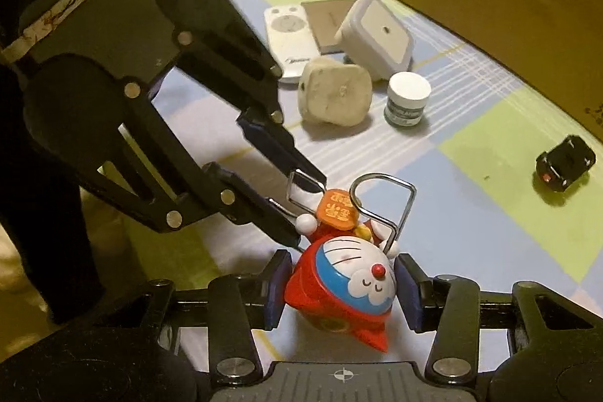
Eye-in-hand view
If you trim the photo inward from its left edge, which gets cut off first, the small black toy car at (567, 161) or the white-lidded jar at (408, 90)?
the white-lidded jar
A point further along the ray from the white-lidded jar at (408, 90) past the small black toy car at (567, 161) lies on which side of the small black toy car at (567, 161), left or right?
right
